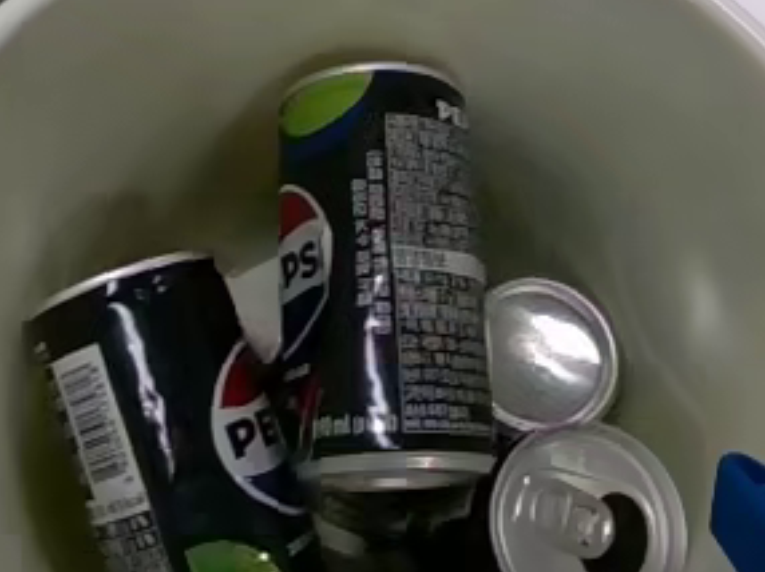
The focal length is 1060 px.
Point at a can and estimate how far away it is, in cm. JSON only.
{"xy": [212, 551], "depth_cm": 24.2}
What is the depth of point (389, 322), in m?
0.246
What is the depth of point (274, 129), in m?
0.303
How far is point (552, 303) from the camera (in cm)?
32.2
